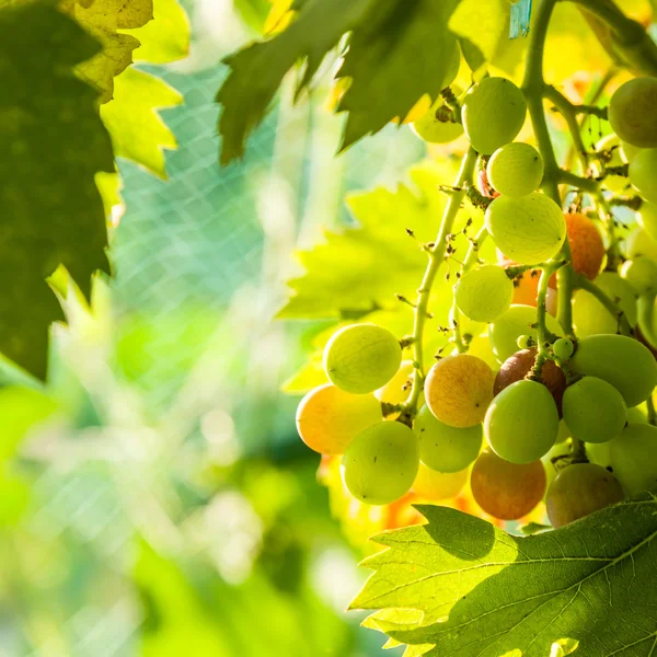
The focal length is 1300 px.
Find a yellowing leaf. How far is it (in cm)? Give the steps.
Location: (140, 118)
Opposite edges: (133, 68), (149, 170)
Span in the image = √((149 − 133)² + (170 − 68)²) = 103 px
Actual span ≈ 2.7 cm
Distance from the camera = focal length × actual span / span in the image = 1300 × 2.7 / 103 = 34.1 cm
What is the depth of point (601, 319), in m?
0.315
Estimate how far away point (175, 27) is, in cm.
33.0
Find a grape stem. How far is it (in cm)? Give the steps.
Location: (430, 277)
Opposite edges: (402, 419), (470, 148)
Span in the image = √((470 − 402)² + (419 − 148)²) = 279 px
Actual span ≈ 6.7 cm
Distance from the camera = focal length × actual span / span in the image = 1300 × 6.7 / 279 = 31.2 cm
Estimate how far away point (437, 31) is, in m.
0.269
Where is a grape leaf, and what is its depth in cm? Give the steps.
Location: (372, 250)
Opposite edges: (285, 318), (451, 173)
Span in the image = √((451 − 285)² + (318 − 173)²) = 220 px
Actual span ≈ 6.6 cm
Distance from the camera = focal length × actual span / span in the image = 1300 × 6.6 / 220 = 39.0 cm
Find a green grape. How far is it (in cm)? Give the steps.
Location: (381, 463)
Opposite edges: (357, 498), (405, 425)
Span in the image = √((405 − 357)² + (498 − 425)²) = 87 px
Actual span ≈ 2.0 cm
Distance from the camera = focal length × actual span / span in the image = 1300 × 2.0 / 87 = 29.9 cm
